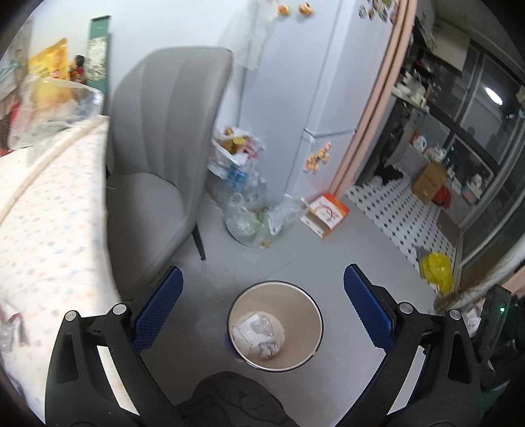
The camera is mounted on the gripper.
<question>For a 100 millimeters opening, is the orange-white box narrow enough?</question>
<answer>No.</answer>
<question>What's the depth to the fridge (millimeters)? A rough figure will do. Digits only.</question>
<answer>735</answer>
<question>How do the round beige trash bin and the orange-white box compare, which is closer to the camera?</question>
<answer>round beige trash bin</answer>
